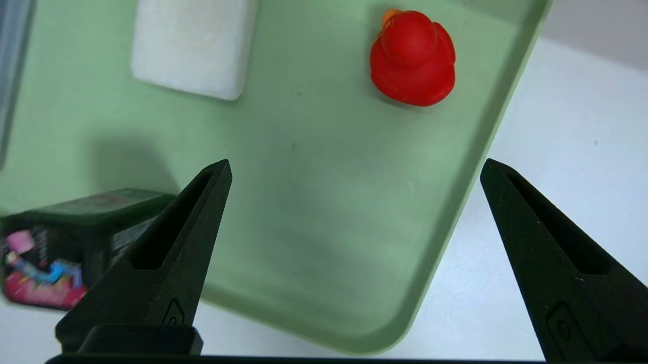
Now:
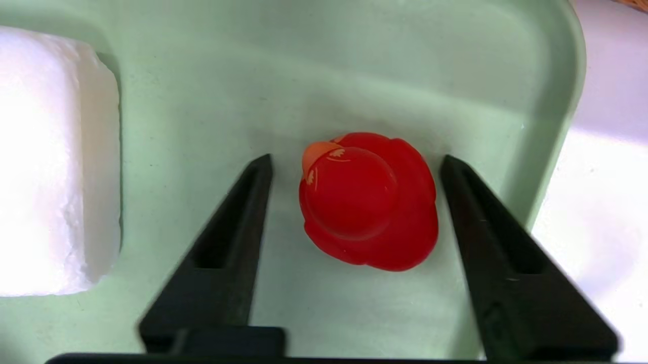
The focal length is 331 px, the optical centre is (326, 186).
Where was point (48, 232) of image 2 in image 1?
[222, 50]
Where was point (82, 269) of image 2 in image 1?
[234, 80]
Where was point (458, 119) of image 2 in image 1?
[473, 24]
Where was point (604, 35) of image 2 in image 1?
out of view
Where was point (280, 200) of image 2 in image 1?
[352, 68]
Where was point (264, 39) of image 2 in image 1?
out of view
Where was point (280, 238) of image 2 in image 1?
[349, 94]
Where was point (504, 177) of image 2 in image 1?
[501, 66]
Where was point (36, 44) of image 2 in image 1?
out of view
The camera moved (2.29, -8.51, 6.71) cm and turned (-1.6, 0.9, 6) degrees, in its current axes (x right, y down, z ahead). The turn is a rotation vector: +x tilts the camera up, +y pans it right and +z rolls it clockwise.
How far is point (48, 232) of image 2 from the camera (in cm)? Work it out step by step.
Same point in image 1: (222, 50)
Lens distortion: small
Corrected for the turn = (222, 50) rotated by (1.6, -0.9, -6) degrees = (201, 50)
Parallax in y = 50 − 232 = -182 px
Pixels from centre = 50 − 186 = -136 px
Depth = (focal length × move down − pixels from centre × move ahead) ÷ parallax = (331 × (-8.51) − (-136) × 6.71) ÷ (-182) = (-2816.81 − (-912.56)) ÷ (-182) = -1904.25 ÷ (-182) = 10.5 cm
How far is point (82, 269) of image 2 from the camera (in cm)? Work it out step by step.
Same point in image 1: (234, 80)
Lens distortion: small
Corrected for the turn = (234, 80) rotated by (1.6, -0.9, -6) degrees = (216, 80)
Parallax in y = 80 − 269 = -189 px
Pixels from centre = 80 − 186 = -106 px
Depth = (focal length × move down − pixels from centre × move ahead) ÷ parallax = (331 × (-8.51) − (-106) × 6.71) ÷ (-189) = (-2816.81 − (-711.26)) ÷ (-189) = -2105.55 ÷ (-189) = 11.1 cm
